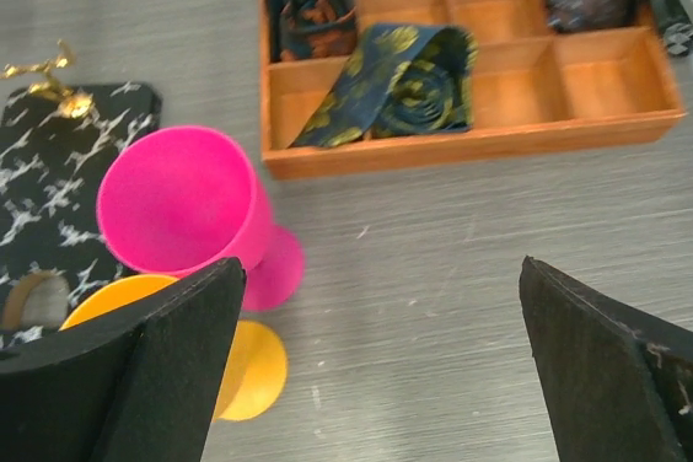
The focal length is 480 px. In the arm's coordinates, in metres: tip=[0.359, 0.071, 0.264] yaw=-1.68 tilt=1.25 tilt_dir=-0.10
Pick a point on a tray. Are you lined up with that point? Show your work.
Tray: at (549, 92)
Going straight down, the gripper lands at: (395, 351)
Error right in the picture ≈ 0.141 m
Error up in the picture ≈ 0.221 m
Picture right, in the arm's axes = (cos(yaw), sin(yaw)) = (cos(-1.68), sin(-1.68)) = (-0.109, -0.994)
Picture up, in the arm's axes = (-sin(yaw), cos(yaw)) = (0.994, -0.109)
Move = error right × picture right + error up × picture up = 0.141 × (-0.109, -0.994) + 0.221 × (0.994, -0.109) = (0.204, -0.164) m
Goal = tip + move = (0.359, 0.071) + (0.204, -0.164) = (0.563, -0.093) m
Distance to move = √(0.204² + (-0.164)²) = 0.262 m
Lined up (within 0.02 m)? 0.262 ≥ 0.02, so no
